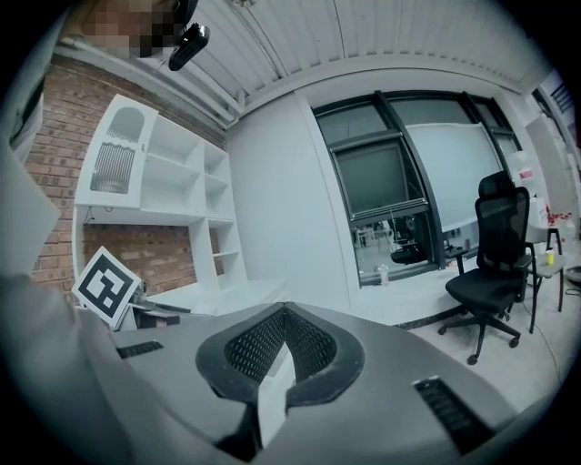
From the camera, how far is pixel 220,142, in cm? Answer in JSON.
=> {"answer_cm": 136.4}
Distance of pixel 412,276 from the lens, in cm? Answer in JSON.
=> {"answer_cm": 104.9}
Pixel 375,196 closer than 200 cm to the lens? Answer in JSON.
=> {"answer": true}
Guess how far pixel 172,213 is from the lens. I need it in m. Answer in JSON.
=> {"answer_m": 0.595}
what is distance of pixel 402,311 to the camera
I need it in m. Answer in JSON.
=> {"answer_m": 0.856}
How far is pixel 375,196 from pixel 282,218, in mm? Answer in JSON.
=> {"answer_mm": 956}
